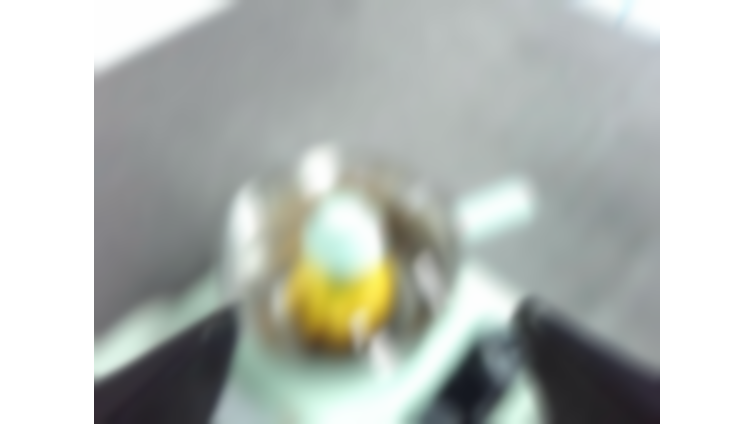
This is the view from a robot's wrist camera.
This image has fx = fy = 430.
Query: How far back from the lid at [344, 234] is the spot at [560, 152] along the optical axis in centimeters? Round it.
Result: 29
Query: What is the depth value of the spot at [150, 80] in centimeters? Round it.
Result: 55
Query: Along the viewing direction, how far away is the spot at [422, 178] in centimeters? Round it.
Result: 49
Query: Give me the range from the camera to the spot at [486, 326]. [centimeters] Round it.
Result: 34
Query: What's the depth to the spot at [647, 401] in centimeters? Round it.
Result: 7
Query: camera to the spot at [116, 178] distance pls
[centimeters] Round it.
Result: 47
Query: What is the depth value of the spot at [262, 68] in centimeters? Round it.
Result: 57
